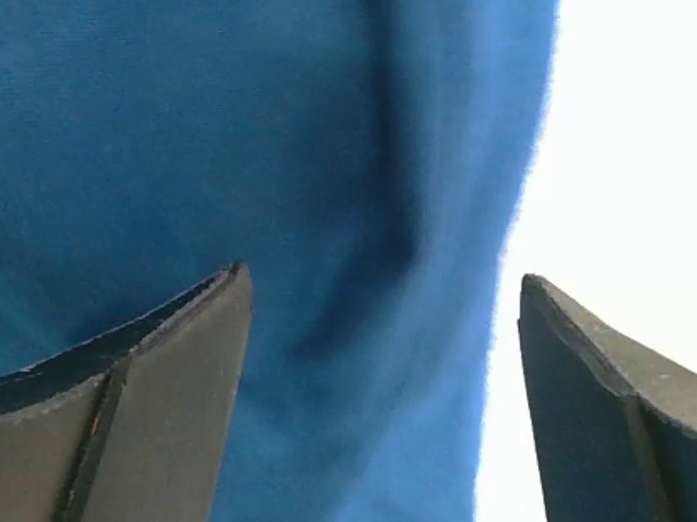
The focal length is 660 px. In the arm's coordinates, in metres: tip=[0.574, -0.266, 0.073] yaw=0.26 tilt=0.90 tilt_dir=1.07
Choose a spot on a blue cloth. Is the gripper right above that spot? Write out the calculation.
Blue cloth: at (193, 34)
Spot straight below the gripper: (293, 241)
Gap right in the picture ≈ -0.026 m
Gap up in the picture ≈ 0.054 m
Picture right, in the arm's axes = (cos(yaw), sin(yaw)) = (cos(0.26), sin(0.26)) = (0.966, 0.257)
Picture up, in the arm's axes = (-sin(yaw), cos(yaw)) = (-0.257, 0.966)
Move = gap right * picture right + gap up * picture up = -0.026 * (0.966, 0.257) + 0.054 * (-0.257, 0.966) = (-0.039, 0.045) m
Goal = tip + move = (0.574, -0.266) + (-0.039, 0.045) = (0.535, -0.221) m
Distance to move = sqrt((-0.039)^2 + 0.045^2) = 0.060 m
Lined up (within 0.02 m)? 0.060 >= 0.02, so no
